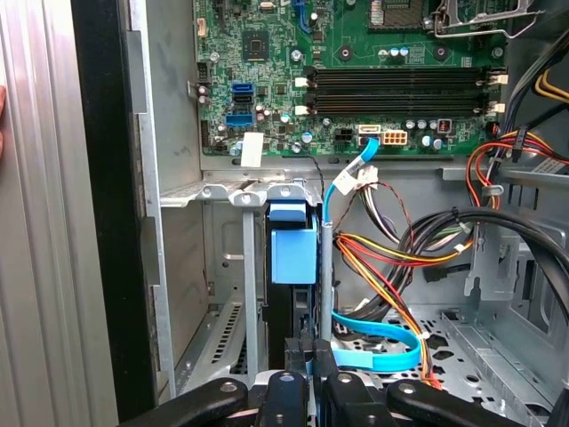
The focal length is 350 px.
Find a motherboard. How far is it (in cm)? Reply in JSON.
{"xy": [323, 76], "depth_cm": 27.4}
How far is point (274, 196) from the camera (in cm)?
15.8
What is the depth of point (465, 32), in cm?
26.4
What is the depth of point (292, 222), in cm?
16.2
